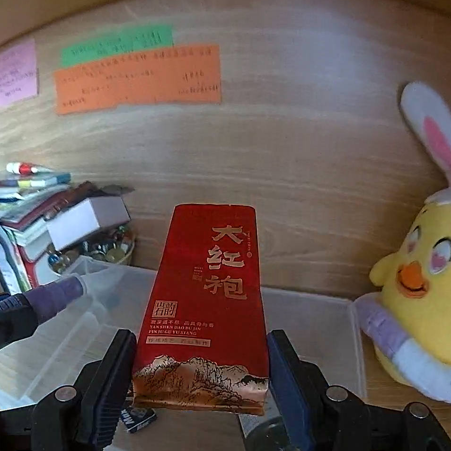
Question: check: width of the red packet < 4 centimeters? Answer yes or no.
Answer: no

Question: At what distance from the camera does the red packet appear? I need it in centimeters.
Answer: approx. 11.7 centimeters

